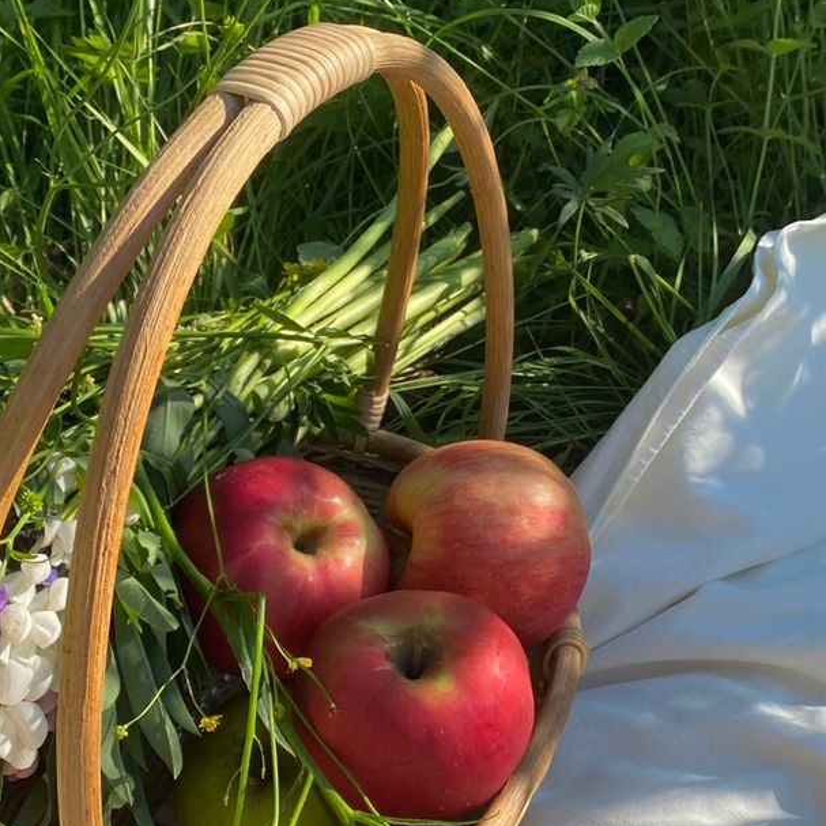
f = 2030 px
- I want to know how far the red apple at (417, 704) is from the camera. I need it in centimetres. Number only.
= 69
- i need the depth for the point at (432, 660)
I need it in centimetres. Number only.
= 70
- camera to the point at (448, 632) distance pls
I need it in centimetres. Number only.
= 71
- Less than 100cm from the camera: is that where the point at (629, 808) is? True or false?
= True
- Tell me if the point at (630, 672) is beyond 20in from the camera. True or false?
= True
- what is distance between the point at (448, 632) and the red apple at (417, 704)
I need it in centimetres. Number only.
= 3
